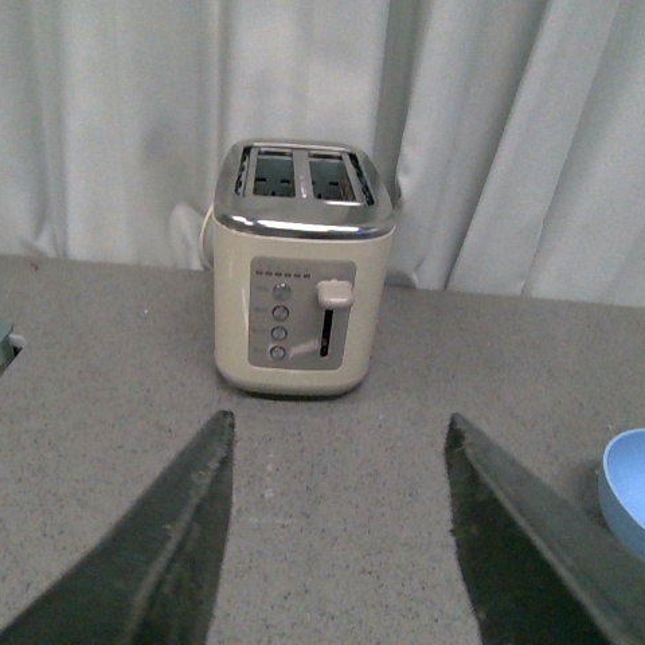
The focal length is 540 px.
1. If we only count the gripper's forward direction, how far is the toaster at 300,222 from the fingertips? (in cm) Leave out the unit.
31.8
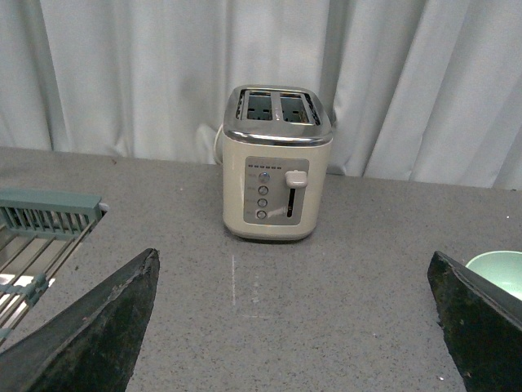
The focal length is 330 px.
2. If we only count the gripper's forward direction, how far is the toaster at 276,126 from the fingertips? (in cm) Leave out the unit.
34.5
